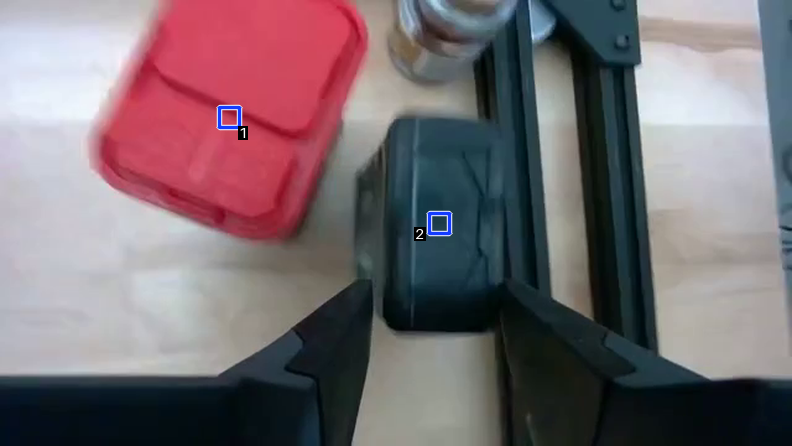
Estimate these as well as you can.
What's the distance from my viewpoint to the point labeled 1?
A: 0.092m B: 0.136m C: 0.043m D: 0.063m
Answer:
A
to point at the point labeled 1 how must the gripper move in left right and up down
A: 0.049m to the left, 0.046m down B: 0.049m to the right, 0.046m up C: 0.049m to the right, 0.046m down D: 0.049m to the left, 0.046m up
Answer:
D
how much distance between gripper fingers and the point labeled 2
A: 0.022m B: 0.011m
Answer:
A
